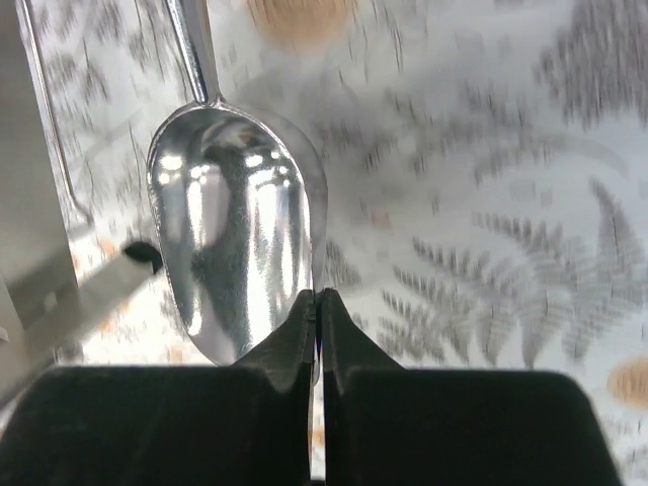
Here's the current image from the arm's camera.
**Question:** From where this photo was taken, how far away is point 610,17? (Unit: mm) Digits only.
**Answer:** 116

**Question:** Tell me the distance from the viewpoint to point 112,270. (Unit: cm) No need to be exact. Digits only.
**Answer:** 19

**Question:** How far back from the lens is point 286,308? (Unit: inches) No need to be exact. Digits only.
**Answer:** 6

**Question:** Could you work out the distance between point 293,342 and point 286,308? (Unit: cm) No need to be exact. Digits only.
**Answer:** 6

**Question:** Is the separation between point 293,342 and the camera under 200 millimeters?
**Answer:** Yes.

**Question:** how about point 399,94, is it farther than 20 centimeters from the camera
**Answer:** No.

